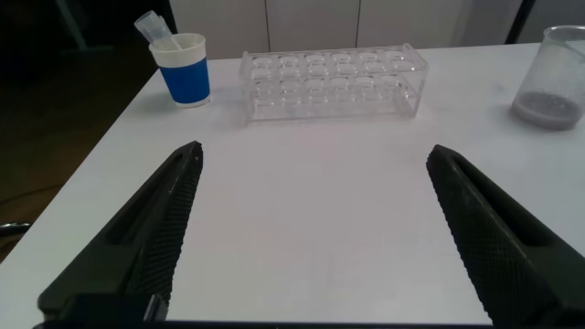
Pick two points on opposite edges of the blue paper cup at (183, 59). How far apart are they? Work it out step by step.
True span ≈ 10.7 cm
Edges: (173, 35), (201, 104)
Apparent span = sqrt((201 - 173)^2 + (104 - 35)^2) = 74 px
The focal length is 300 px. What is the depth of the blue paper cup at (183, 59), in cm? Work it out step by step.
Depth = focal length * true span / apparent span = 300 * 10.7 / 74 = 43.4 cm
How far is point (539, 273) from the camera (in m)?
0.065
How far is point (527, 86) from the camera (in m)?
0.372
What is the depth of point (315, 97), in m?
0.402
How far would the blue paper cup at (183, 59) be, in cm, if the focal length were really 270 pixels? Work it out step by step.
Depth = focal length * true span / apparent span = 270 * 10.7 / 74 = 39.0 cm
